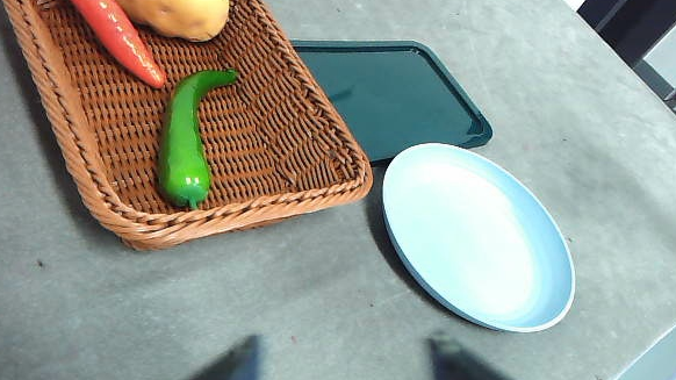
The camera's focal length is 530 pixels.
<question>How far must the arm move sideways so the gripper is aligned with the slim glossy green pepper in m? Leave out the unit. Use signs: + is right.</question>
<answer>-0.107</answer>
<question>how far forward along the tool axis is the red-orange carrot relative to the finger tips
(Unit: m) Leave out the unit.</question>
<answer>0.294</answer>
<question>do i go right to grab the red-orange carrot? Answer yes or no.</question>
<answer>No</answer>
<question>fingertips to the brown wicker basket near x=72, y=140, forward component along the gripper's pointing direction only in m? Leave out the unit.</question>
<answer>0.178</answer>
<question>Distance the end effector must still advance to draw even with the slim glossy green pepper in m? Leave out the unit.</question>
<answer>0.235</answer>
<question>Going by the picture from the wrist, should the gripper shift up or shift down to point at the slim glossy green pepper?</question>
<answer>up</answer>
<question>As seen by the hand camera, should the hand move up or down to line up on the brown wicker basket?</question>
<answer>up</answer>
<question>tell me up or down in the wrist image to point at the red-orange carrot</question>
<answer>up</answer>
